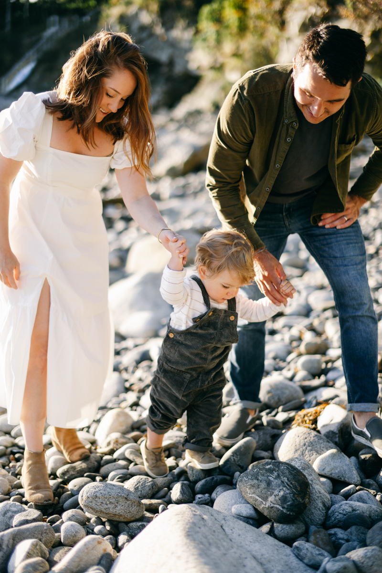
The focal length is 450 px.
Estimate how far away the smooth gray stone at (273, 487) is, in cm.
205.1
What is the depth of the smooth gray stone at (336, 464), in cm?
236.7
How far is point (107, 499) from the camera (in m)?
2.107
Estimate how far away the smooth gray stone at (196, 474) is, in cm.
249.8
